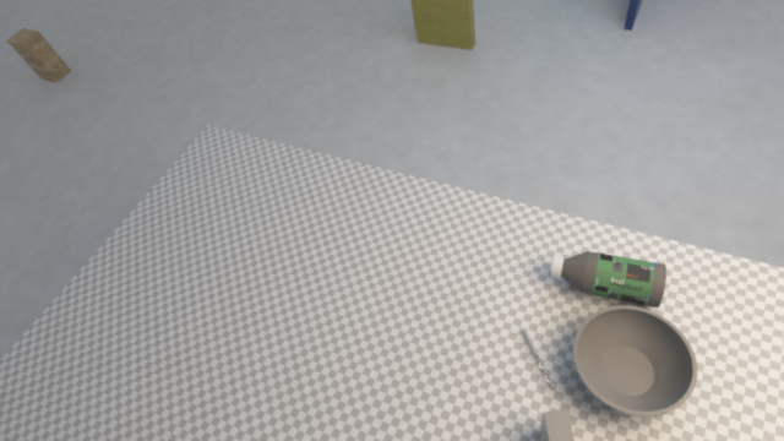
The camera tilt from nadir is 38°.
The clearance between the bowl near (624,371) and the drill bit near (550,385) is 3.9 centimeters.
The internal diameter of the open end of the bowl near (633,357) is 12.8 centimeters.
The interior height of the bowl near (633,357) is 4.6 centimeters.
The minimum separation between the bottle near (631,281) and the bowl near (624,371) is 2.0 centimeters.
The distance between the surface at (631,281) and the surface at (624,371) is 11.6 centimeters.
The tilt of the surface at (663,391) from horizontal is 43°.
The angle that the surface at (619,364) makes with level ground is 0°.
